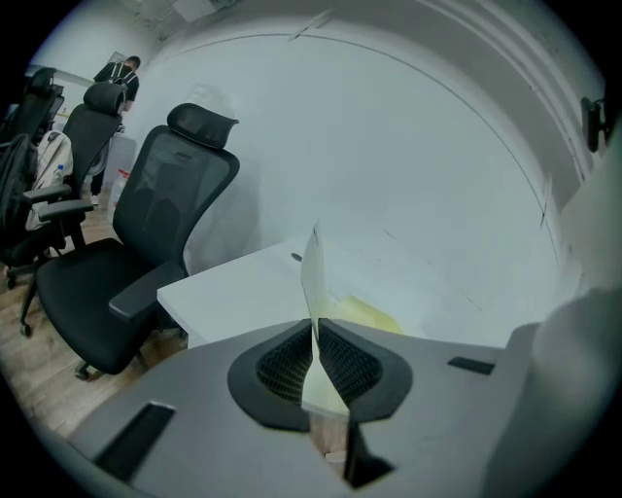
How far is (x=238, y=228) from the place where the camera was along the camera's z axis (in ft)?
2.562

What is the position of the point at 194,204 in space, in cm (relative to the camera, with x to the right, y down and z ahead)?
(-46.6, -16.9, 47.1)

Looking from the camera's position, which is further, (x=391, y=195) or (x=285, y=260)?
(x=391, y=195)

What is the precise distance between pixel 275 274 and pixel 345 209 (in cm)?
46.1

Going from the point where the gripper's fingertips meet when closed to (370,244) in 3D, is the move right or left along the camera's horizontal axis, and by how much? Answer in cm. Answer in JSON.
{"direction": "right", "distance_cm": 27.2}

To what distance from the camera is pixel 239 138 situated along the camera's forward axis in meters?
0.705

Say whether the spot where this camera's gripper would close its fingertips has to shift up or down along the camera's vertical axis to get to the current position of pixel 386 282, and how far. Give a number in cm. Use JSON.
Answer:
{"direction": "down", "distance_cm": 12.8}

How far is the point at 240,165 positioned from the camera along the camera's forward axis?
728mm

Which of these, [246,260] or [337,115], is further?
[337,115]

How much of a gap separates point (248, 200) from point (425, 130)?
1064 mm

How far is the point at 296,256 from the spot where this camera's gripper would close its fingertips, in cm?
54.2

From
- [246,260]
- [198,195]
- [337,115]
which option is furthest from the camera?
[337,115]

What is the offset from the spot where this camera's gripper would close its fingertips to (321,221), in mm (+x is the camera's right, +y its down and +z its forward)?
(28, -185, 603)

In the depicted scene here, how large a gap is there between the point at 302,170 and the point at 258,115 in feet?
1.614

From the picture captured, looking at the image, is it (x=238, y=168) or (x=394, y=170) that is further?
(x=394, y=170)

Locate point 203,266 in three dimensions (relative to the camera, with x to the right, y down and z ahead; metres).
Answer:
(-0.750, 0.130, 0.858)

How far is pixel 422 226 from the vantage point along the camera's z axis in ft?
2.115

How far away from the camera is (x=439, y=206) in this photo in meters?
0.615

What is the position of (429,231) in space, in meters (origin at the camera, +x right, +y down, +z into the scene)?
(0.594, -0.087, 0.642)

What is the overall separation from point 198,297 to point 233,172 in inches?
19.77

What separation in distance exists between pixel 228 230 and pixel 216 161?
41.0cm

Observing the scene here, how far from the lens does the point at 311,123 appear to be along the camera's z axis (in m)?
0.644

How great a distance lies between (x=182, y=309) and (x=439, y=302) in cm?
109.3

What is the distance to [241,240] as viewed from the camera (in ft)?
2.587

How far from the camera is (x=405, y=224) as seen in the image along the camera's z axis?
656 millimetres

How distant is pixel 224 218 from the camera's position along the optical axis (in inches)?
30.95

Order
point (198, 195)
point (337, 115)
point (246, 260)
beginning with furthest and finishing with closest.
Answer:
point (337, 115) > point (198, 195) > point (246, 260)
